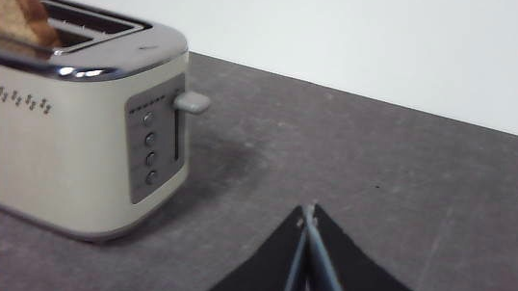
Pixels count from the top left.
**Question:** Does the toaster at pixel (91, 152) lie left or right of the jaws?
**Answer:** Left

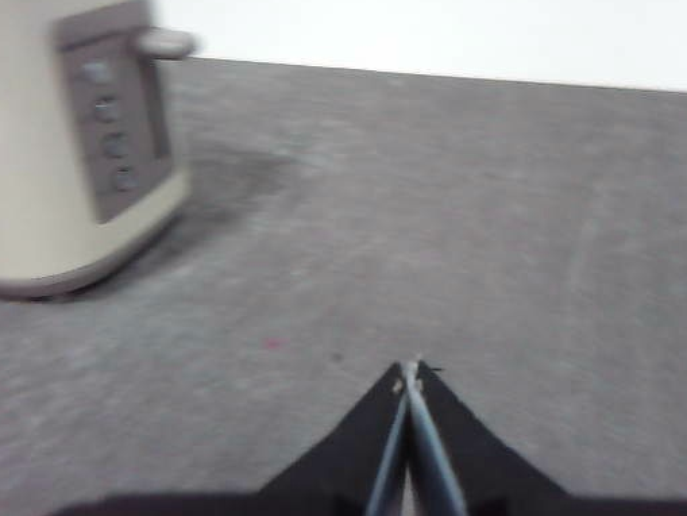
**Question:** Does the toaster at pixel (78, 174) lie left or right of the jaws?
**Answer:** Left

